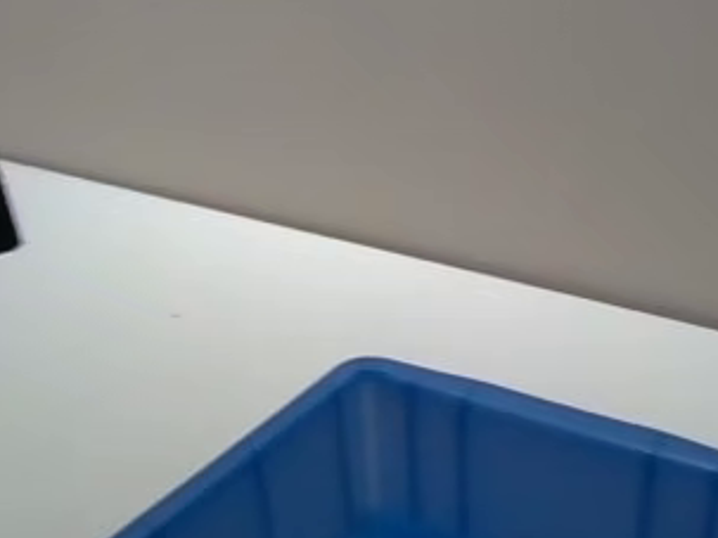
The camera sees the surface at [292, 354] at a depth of 0.518 meters.
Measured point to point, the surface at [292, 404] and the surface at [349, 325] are 0.204 meters apart.
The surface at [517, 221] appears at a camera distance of 0.572 meters.
